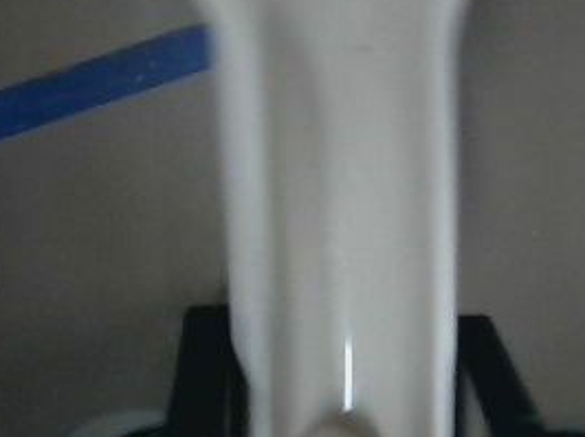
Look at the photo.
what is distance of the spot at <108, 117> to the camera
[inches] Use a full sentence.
From where the picture was taken, the spot at <108, 117> is about 7.7in away.
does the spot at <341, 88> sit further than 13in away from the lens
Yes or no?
No.
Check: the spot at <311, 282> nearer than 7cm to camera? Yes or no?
No.
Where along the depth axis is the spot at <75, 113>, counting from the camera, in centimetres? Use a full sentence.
The spot at <75, 113> sits 19.4cm from the camera.
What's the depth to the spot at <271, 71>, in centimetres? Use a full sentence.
In camera coordinates, the spot at <271, 71> has a depth of 15.2cm.
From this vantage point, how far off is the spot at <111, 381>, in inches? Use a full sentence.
Seen from the camera, the spot at <111, 381> lies at a depth of 8.8in.
